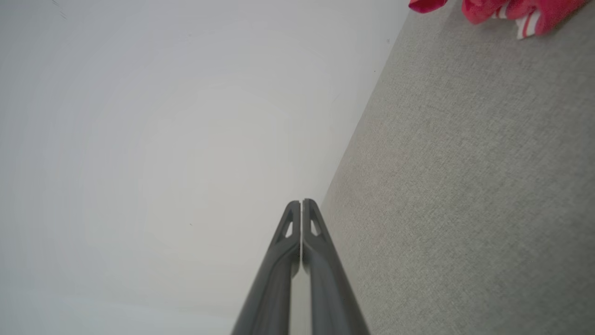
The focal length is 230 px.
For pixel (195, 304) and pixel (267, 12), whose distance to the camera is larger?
Pixel (195, 304)

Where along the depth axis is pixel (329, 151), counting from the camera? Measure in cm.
65.5cm

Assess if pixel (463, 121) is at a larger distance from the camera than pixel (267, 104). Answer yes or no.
No

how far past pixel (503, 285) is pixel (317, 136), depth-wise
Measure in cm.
50.3cm

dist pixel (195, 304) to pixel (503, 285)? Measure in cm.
109.8cm

